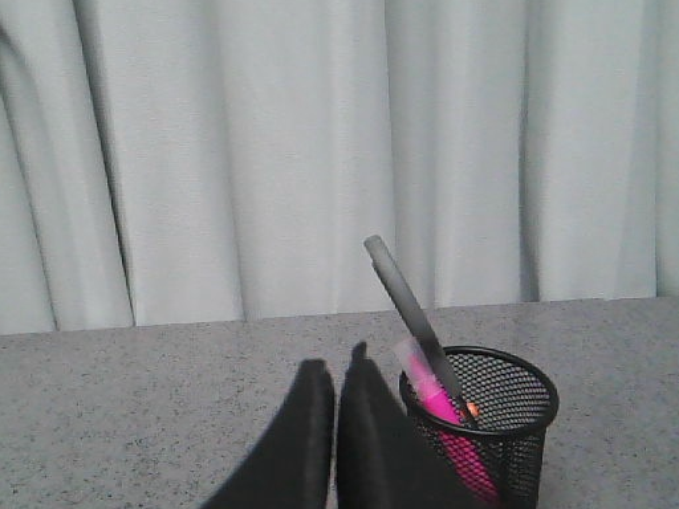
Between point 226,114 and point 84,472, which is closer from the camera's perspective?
point 84,472

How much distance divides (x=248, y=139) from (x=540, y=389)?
14.53 inches

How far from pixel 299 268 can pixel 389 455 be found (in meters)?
0.584

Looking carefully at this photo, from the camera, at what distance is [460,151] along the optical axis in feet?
2.032

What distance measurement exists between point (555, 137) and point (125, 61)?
0.407 metres

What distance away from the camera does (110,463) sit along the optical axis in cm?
46.3

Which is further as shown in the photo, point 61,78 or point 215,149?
point 215,149

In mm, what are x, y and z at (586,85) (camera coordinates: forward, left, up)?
(615, -234, 160)

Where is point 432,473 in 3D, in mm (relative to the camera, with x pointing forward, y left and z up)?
(79, -11, -26)

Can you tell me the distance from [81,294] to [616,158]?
0.532m

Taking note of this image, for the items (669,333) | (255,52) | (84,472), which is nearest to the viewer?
(84,472)

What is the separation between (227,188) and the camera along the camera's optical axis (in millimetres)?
620

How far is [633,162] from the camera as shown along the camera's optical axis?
25.20 inches

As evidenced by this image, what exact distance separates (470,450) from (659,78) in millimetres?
492

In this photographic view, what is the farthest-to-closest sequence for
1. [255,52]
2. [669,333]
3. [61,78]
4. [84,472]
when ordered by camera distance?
[669,333] → [255,52] → [61,78] → [84,472]

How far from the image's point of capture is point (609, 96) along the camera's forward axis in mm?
615

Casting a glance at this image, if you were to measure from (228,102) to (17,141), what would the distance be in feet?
0.611

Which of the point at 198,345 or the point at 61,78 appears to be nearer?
the point at 61,78

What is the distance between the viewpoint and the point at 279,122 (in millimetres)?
617

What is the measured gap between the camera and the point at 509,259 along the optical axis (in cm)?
68.1

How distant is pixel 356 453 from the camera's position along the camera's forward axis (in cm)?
8.9

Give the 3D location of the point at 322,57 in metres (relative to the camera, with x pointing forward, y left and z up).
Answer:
(0.576, 0.015, 0.176)

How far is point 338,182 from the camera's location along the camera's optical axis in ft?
1.984
